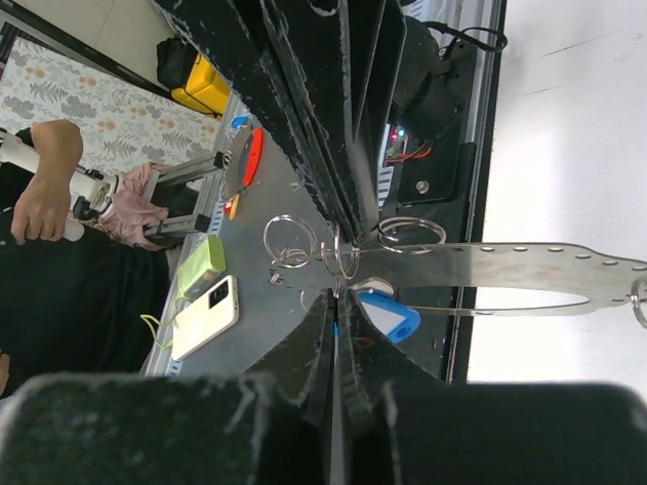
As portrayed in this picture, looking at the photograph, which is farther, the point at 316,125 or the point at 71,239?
the point at 71,239

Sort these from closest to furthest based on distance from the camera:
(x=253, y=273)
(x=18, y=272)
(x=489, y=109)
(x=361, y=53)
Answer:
1. (x=361, y=53)
2. (x=489, y=109)
3. (x=253, y=273)
4. (x=18, y=272)

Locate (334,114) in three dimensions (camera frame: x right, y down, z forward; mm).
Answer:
(3, -35, 121)

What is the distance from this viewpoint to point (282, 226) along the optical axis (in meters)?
0.637

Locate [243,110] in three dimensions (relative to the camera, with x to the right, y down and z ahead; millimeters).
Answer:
(-154, -256, 863)

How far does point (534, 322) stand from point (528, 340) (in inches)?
0.61

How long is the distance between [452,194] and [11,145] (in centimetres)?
94.4

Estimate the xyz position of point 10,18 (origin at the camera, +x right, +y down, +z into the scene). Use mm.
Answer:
(-1481, -1061, 2148)

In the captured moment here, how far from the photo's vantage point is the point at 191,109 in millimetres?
2506

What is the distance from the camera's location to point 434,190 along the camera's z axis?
456 mm

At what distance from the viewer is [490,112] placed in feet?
1.461

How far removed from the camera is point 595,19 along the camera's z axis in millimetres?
395

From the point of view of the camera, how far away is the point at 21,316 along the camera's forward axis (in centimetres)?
86.8

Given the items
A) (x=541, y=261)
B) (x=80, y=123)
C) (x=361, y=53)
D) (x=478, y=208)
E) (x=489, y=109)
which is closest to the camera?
(x=361, y=53)

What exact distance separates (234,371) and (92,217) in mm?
593

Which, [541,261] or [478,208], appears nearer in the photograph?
[541,261]

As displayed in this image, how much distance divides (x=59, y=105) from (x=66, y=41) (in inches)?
13.05

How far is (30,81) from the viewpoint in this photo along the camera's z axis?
214.2 centimetres

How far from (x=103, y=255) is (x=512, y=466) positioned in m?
1.092

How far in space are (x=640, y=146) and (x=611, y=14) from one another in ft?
0.462

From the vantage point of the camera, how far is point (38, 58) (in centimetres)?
216.2

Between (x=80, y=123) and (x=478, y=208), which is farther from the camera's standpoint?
(x=80, y=123)

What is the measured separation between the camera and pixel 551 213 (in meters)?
0.366
